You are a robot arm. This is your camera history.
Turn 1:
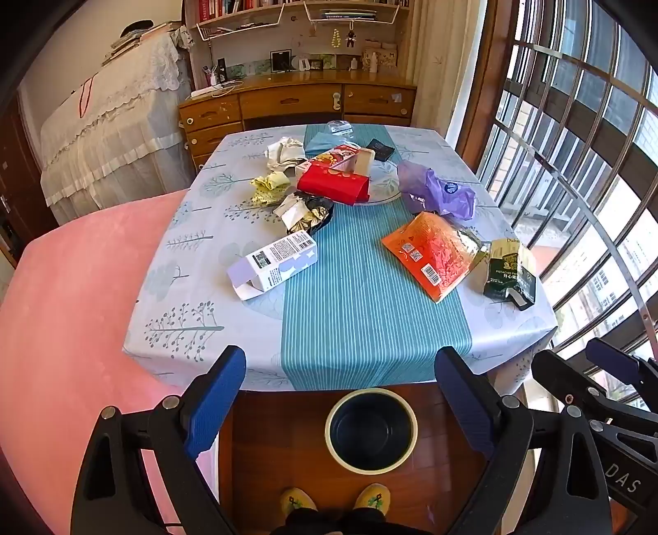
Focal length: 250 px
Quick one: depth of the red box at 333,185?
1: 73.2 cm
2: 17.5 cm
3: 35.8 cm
3

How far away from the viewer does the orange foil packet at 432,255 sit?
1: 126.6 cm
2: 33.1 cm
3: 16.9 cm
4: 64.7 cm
2

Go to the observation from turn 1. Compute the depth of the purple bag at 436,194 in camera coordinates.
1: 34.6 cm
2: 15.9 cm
1

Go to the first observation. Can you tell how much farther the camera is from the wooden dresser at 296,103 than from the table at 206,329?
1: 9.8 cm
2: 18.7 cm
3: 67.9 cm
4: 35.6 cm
3

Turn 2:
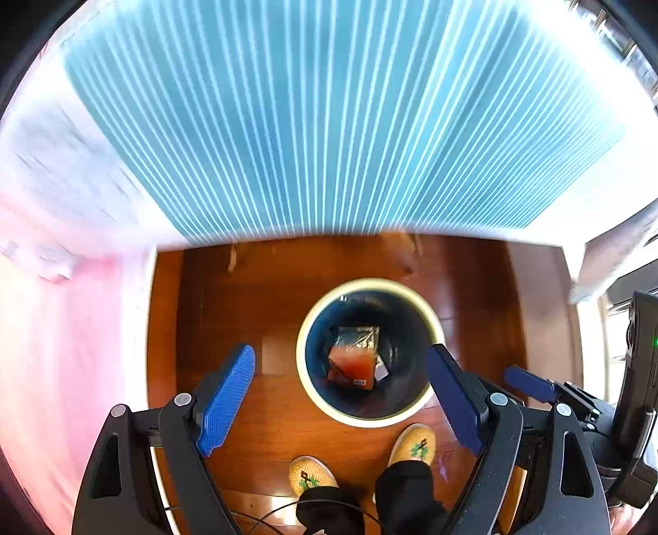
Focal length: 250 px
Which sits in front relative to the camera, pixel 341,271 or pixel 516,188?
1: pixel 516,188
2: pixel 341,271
1

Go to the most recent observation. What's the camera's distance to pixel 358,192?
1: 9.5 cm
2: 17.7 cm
1

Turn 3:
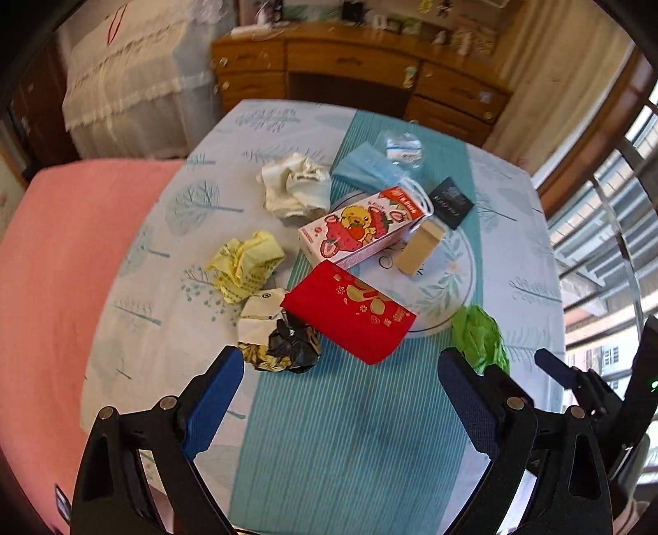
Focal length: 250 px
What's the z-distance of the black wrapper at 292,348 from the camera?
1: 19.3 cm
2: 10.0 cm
1

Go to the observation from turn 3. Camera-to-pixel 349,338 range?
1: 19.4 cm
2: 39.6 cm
1

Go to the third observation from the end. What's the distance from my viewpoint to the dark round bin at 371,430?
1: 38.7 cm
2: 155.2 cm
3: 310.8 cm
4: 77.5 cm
4

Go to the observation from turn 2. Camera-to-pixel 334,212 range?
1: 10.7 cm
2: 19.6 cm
1

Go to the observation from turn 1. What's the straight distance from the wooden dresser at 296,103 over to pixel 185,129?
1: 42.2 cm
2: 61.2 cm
2

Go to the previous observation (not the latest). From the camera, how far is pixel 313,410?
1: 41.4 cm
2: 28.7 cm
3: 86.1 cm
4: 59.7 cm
4

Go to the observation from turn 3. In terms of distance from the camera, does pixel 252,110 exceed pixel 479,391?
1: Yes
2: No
1

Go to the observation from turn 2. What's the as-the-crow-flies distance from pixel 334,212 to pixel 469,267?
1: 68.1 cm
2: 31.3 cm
1

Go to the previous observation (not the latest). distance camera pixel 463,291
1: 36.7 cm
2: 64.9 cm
2

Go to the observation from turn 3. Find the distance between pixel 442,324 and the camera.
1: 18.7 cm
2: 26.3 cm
2

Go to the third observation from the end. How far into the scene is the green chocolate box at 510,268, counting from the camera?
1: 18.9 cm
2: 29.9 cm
2

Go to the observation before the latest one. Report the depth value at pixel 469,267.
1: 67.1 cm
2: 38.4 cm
1

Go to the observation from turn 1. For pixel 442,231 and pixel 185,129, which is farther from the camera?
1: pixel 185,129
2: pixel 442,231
1

